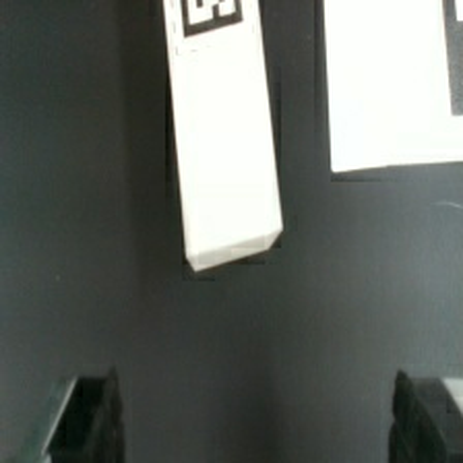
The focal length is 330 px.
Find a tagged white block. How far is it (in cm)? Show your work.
Position in the image: (228, 184)
Edge pixels: (177, 135), (270, 127)
Span in pixels = √((270 − 177)² + (135 − 127)²) = 93 px
Actual span ≈ 2.9 cm
Depth = focal length × actual span ÷ span in pixels = 330 × 2.9 ÷ 93 = 10.3 cm
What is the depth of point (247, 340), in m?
0.13
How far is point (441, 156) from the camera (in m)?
0.14
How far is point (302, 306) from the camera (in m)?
0.13
